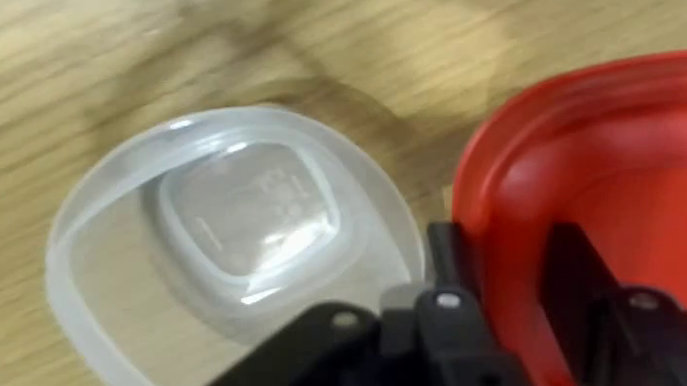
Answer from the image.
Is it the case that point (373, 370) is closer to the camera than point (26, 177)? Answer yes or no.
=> yes
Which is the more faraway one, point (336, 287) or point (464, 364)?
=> point (336, 287)
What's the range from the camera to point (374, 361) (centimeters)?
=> 11.8 cm
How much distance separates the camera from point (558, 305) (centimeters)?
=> 15.3 cm
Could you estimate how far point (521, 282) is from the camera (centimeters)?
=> 16.7 cm
